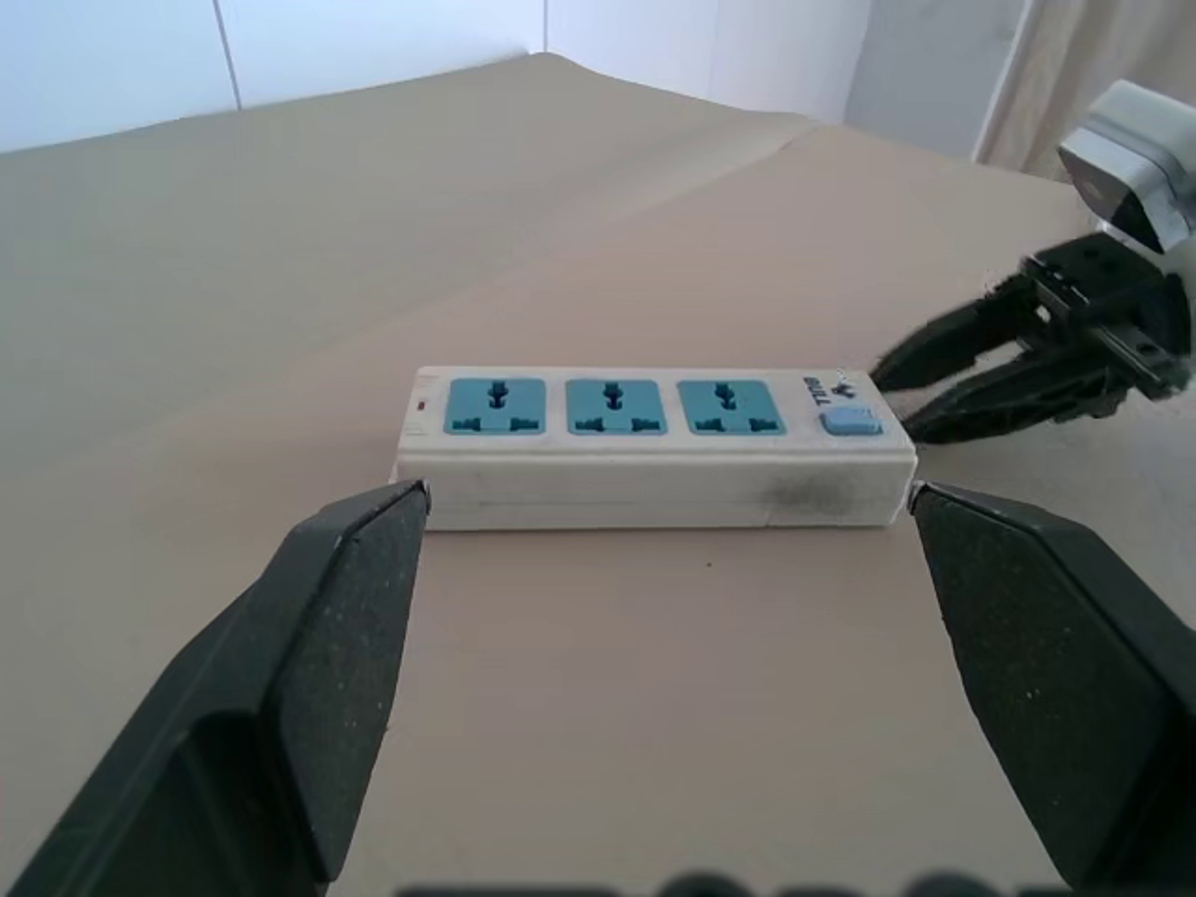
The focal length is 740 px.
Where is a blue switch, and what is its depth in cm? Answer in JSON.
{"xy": [849, 419], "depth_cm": 26.3}
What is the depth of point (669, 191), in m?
0.571
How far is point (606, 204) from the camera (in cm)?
53.8
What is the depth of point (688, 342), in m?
0.384
